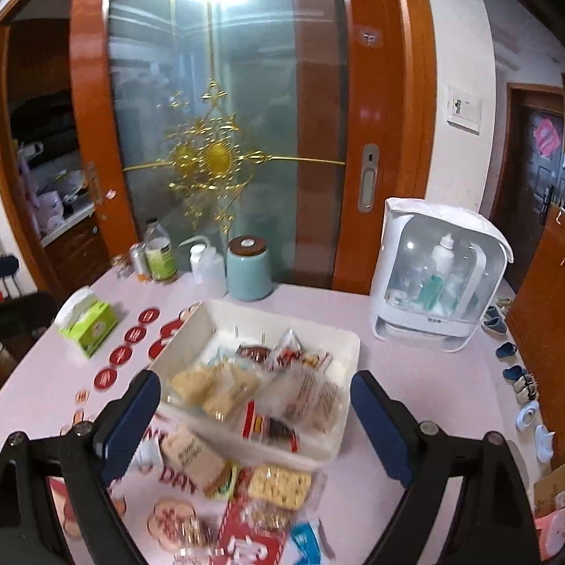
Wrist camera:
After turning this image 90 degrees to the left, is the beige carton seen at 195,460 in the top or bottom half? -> Bottom.
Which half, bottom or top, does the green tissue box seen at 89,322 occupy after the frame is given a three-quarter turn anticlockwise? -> Top.
